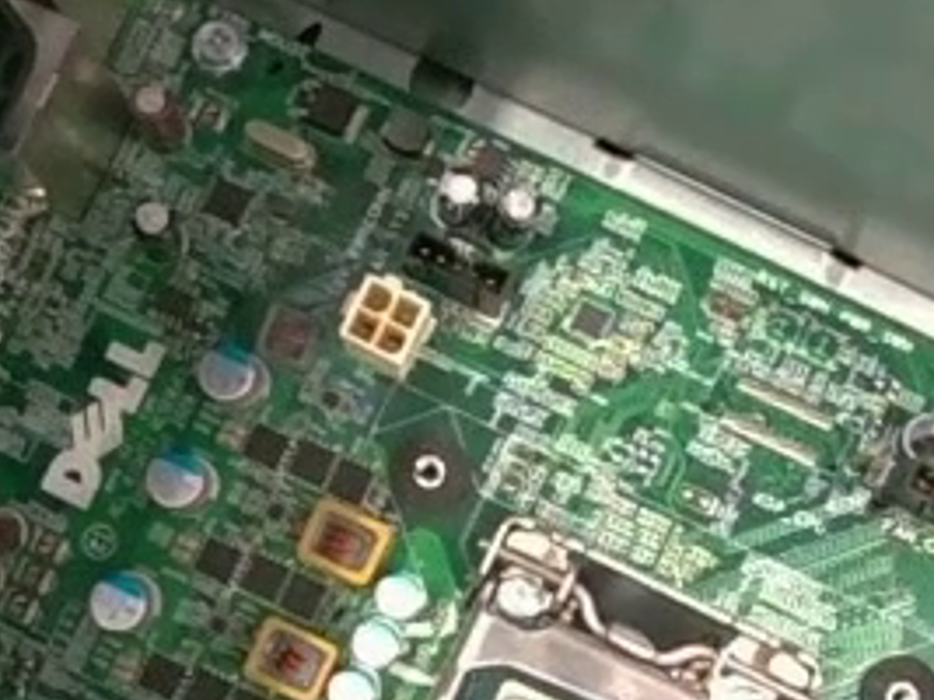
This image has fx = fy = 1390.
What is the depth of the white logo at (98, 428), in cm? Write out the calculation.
Real span ≈ 2.4 cm
Edges: (64, 498), (137, 350)
Span in pixels = √((137 - 64)² + (498 - 350)²) = 165 px
Depth = focal length × real span / span in pixels = 1390 × 2.4 / 165 = 20.2 cm
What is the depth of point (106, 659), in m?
0.202
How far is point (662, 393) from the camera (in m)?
0.203
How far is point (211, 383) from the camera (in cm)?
19.6
